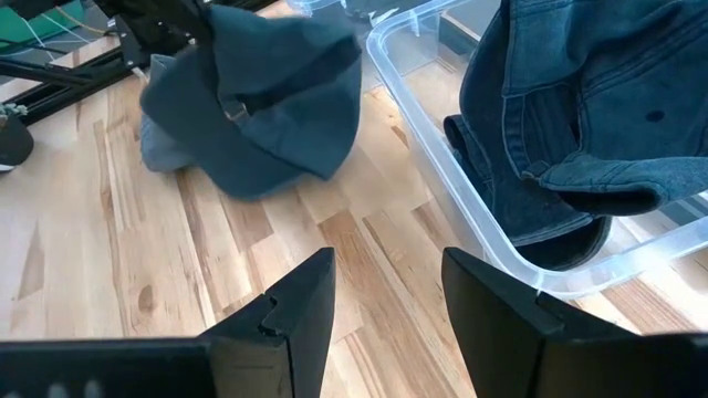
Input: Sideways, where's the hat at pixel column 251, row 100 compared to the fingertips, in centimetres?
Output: Left: 11.9 centimetres.
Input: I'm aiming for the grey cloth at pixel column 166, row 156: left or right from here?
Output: Left.
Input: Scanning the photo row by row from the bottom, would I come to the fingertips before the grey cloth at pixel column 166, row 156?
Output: Yes.
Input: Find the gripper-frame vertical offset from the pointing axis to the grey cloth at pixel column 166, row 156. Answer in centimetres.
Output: Down: 4.7 centimetres.
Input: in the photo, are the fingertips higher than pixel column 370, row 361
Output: Yes.
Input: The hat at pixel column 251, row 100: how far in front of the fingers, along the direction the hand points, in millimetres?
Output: Approximately 268 millimetres.
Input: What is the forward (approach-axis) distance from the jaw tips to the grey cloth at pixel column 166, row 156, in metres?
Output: Approximately 0.327 metres.
